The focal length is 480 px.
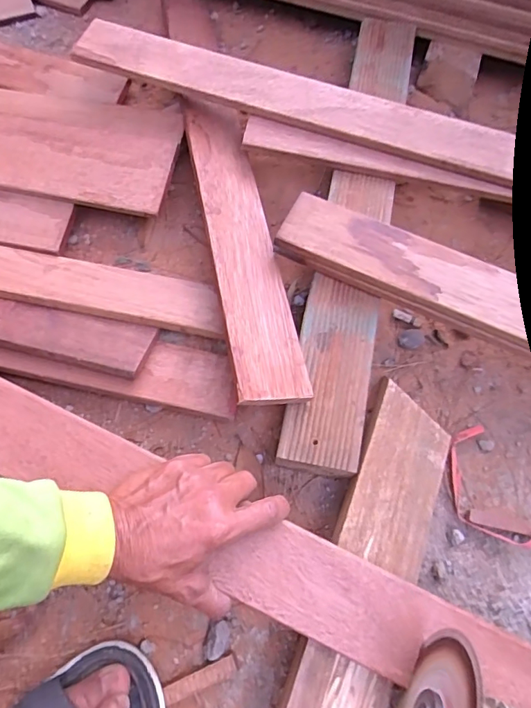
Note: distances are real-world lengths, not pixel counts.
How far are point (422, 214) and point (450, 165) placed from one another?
72 mm

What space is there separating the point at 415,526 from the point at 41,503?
27.7 cm

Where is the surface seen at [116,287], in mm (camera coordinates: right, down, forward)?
(-149, -67, 480)

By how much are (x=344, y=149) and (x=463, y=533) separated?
39.6cm

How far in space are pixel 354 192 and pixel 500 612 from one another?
416 mm

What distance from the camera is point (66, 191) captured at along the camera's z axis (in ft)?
1.663

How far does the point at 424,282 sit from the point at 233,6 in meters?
0.539

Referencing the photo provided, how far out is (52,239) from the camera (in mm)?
502

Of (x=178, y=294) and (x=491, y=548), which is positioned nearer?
(x=491, y=548)

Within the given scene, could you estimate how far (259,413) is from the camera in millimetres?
463

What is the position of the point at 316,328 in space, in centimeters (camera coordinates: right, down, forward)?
(4.8, -2.4, 44.7)

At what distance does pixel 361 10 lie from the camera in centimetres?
62.6

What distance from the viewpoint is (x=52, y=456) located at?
1.219 ft

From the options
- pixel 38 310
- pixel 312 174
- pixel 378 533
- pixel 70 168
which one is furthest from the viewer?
pixel 312 174

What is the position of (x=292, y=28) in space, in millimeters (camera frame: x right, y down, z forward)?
(39, -467, 685)

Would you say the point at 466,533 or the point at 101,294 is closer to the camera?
the point at 466,533

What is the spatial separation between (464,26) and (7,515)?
0.729m

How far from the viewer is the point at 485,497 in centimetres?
43.6

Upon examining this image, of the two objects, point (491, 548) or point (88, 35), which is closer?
point (491, 548)

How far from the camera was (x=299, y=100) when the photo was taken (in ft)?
1.698

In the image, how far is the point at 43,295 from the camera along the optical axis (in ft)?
1.530

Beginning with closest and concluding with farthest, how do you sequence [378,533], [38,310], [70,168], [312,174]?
1. [378,533]
2. [38,310]
3. [70,168]
4. [312,174]

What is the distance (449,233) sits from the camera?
1.845ft
